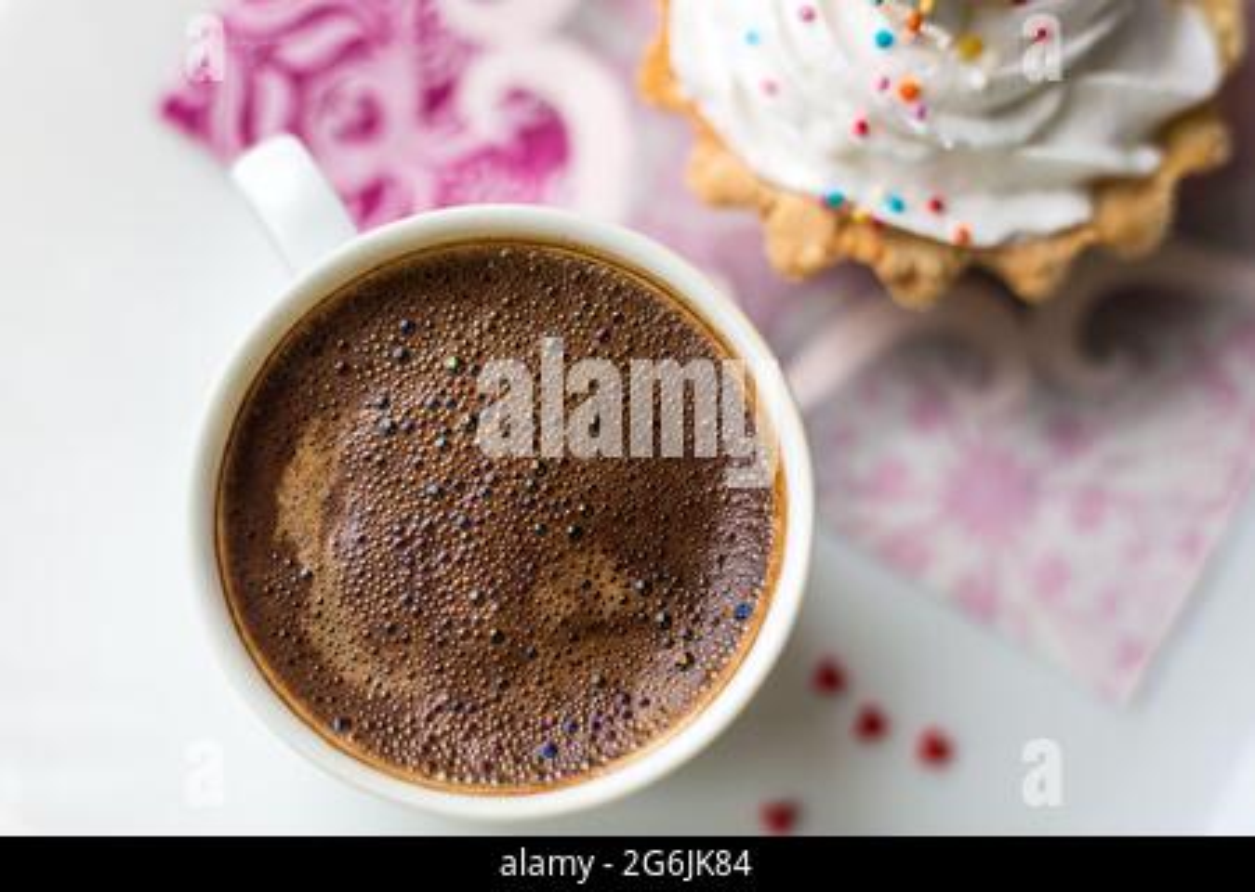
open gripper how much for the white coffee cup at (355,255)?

Best guess: 0.07 m.

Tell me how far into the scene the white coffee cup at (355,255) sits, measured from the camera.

0.26 m.

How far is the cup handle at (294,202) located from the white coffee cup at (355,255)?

Just about 0.01 m.

